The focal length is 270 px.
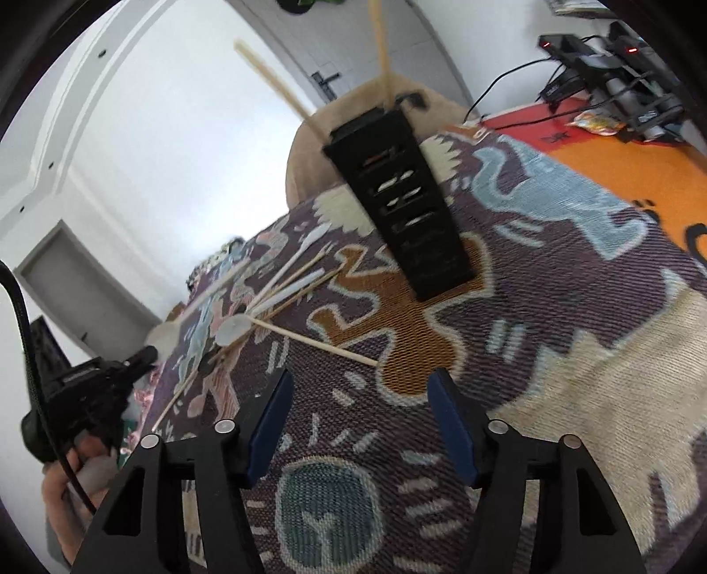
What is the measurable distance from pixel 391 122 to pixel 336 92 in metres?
1.610

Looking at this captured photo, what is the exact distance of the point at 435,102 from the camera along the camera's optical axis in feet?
1.480

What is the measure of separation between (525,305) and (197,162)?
2.029 metres

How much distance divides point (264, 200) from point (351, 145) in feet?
6.038

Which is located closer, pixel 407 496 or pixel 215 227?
pixel 407 496

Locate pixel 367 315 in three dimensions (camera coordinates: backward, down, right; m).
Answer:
(-0.209, 0.009, 0.008)

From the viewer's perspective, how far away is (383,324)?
7.63 inches

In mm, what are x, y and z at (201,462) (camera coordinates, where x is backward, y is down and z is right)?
(-56, 43, -43)

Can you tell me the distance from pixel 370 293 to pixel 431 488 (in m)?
0.155

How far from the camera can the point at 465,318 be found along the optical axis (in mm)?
160

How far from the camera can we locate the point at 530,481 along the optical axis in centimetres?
8.2

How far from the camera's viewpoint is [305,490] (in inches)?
5.37

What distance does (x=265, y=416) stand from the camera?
0.270ft

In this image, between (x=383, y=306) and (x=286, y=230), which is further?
(x=286, y=230)

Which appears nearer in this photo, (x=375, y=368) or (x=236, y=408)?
(x=375, y=368)

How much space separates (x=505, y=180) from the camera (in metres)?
0.222

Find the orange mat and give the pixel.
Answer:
[619,164]

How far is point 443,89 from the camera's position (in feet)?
3.932

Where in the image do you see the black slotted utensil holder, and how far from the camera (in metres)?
(407,208), 0.141 metres
